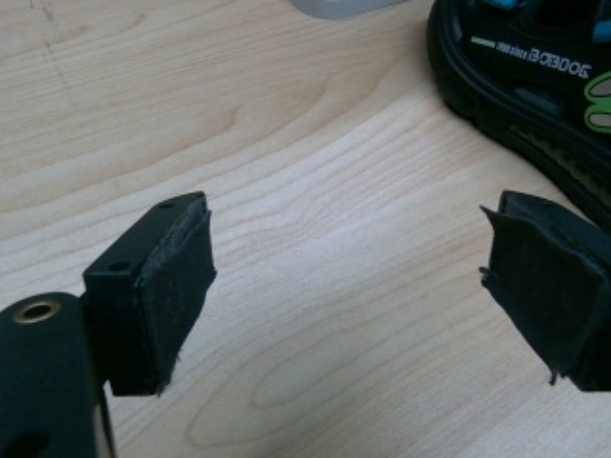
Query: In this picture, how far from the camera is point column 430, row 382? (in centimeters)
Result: I'd say 14.3 cm.
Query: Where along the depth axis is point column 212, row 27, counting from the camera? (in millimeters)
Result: Maybe 246 mm.
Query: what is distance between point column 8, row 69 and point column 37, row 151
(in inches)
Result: About 2.5 in apart.
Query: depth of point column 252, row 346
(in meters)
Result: 0.146 m or so.
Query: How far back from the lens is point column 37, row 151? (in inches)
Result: Roughly 7.4 in from the viewpoint.
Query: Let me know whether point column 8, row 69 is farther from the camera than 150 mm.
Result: Yes
